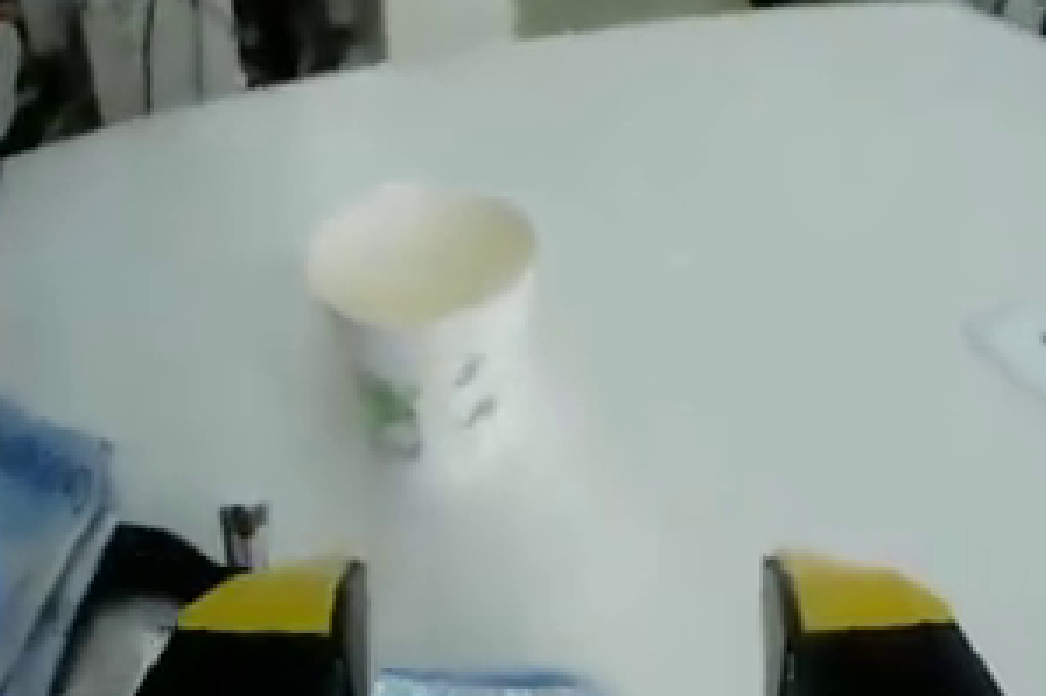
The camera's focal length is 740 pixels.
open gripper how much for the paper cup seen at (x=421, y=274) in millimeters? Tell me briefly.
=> 55 mm
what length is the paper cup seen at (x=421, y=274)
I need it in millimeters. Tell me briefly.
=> About 93 mm.
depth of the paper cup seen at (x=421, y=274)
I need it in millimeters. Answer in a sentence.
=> It's roughly 226 mm from the lens.
